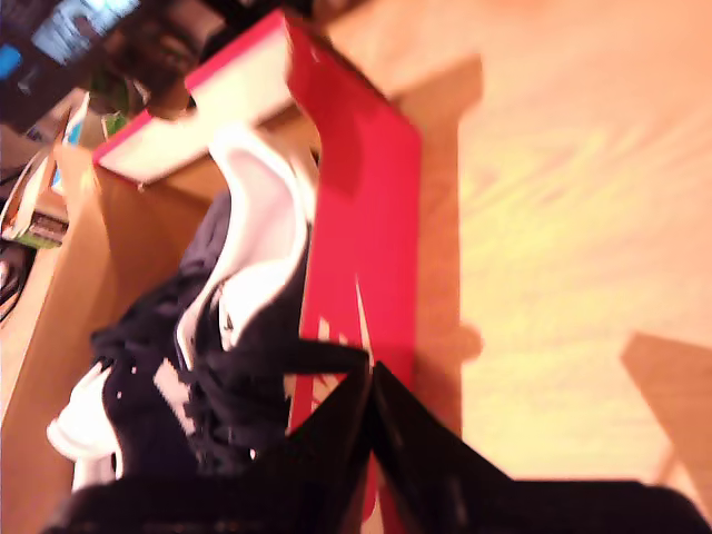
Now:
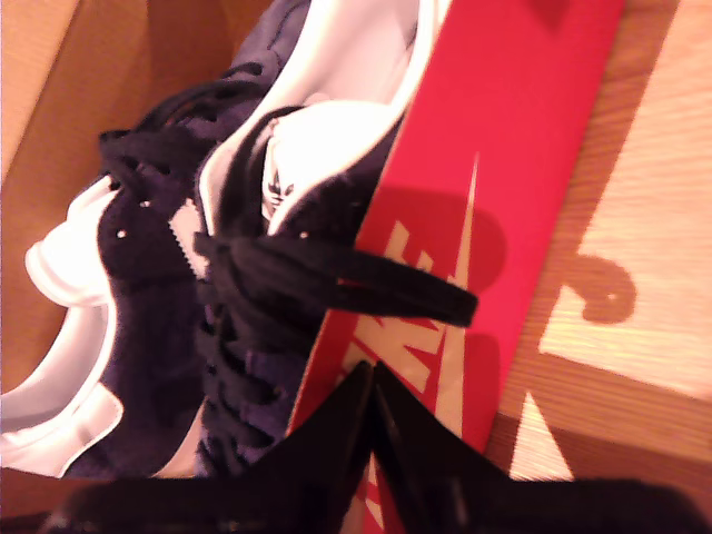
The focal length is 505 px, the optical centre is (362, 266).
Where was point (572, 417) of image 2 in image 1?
hidden
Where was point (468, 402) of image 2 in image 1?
hidden
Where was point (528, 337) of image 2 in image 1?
hidden
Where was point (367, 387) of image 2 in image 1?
on the gripper
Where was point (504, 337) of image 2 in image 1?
hidden
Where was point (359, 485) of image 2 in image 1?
on the gripper
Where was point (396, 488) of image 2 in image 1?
on the gripper
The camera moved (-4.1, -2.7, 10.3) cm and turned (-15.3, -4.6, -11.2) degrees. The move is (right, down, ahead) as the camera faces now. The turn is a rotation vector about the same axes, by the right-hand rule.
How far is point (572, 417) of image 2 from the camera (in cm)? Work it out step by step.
Match in image 1: hidden, so can't triangulate
Depth ~ 16.4 cm
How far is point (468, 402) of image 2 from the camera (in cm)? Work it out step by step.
Match in image 1: hidden, so can't triangulate
Depth ~ 16.5 cm
